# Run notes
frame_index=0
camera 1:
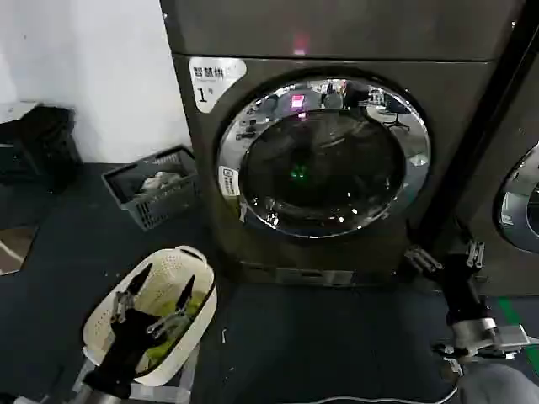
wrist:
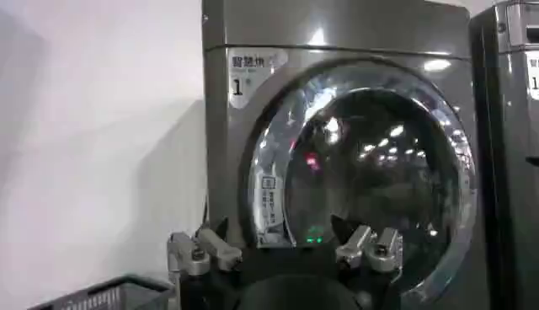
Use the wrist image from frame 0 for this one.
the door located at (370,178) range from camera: 64.3 centimetres
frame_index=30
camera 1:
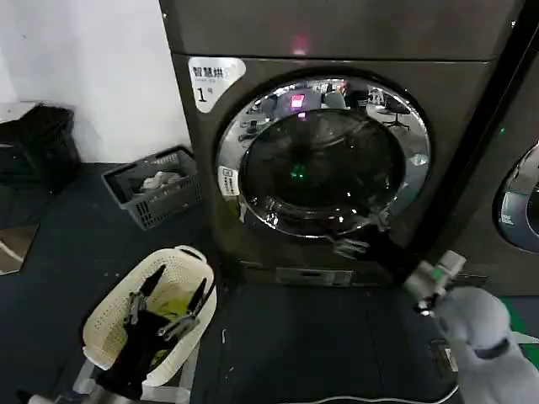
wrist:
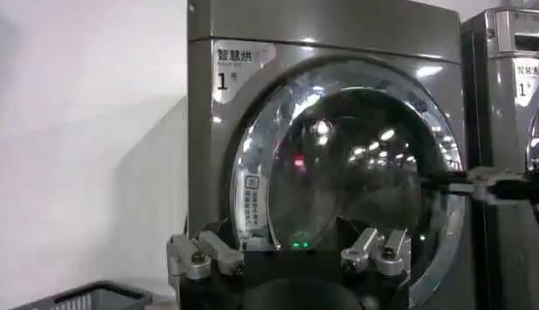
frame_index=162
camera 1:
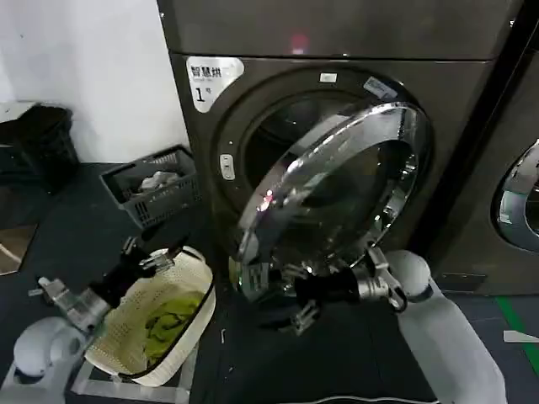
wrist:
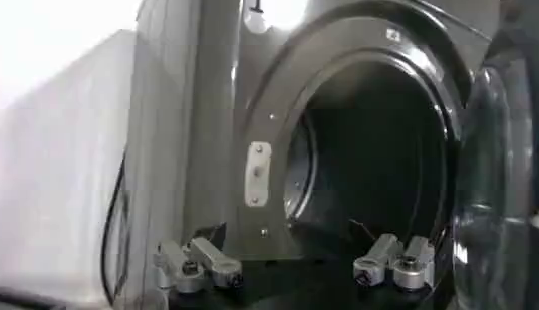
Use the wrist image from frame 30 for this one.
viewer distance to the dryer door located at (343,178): 62.1 centimetres
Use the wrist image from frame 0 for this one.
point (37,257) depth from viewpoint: 109.2 centimetres
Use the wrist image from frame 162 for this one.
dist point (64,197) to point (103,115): 27.0 centimetres
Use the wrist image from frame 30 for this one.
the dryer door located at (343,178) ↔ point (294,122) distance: 16.9 centimetres
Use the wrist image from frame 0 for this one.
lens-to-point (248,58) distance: 56.7 centimetres
